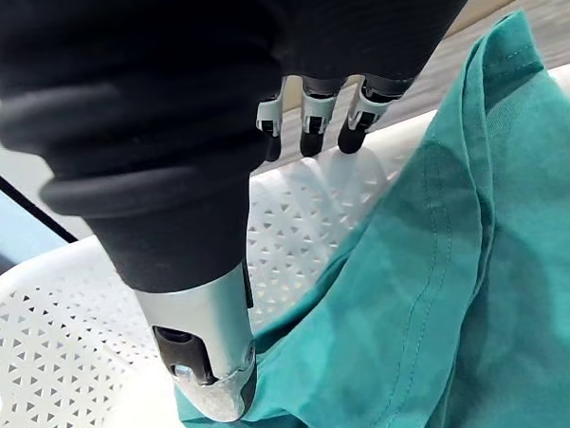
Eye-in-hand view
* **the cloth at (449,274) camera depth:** 132 mm
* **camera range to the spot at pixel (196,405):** 74 mm
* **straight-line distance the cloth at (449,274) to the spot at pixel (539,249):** 34 mm
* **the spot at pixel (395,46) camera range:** 69 mm
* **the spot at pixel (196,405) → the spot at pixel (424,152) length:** 140 mm
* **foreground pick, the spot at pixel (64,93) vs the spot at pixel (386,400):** the spot at pixel (64,93)
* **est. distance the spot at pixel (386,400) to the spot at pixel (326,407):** 27 mm
